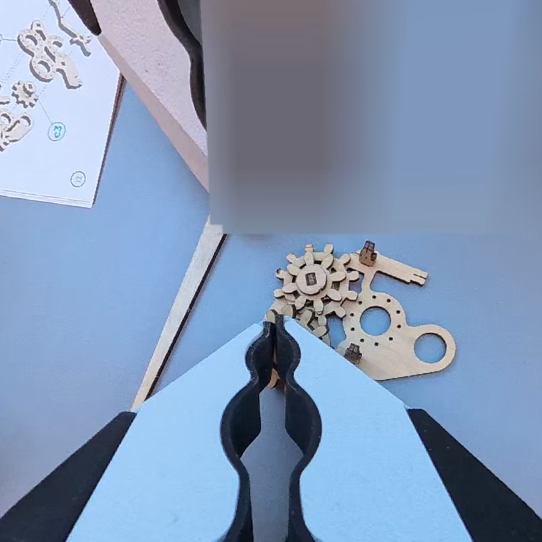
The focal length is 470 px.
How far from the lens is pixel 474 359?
15.1 cm

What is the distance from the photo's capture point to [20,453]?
0.170 meters

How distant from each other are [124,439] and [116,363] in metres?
0.094

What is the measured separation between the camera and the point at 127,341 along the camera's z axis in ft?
0.577

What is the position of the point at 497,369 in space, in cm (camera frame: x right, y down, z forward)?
(7.4, 3.3, 14.8)

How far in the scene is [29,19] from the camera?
0.225 meters

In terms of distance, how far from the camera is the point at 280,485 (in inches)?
5.86

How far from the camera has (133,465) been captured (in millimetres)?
78

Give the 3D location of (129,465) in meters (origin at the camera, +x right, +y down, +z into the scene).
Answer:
(-0.025, 0.035, 0.079)

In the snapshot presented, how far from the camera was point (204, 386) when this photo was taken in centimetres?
10.1

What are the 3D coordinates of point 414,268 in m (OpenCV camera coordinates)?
(0.049, 0.001, 0.162)

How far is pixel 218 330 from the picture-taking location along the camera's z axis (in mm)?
171

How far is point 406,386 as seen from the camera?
15.2 cm
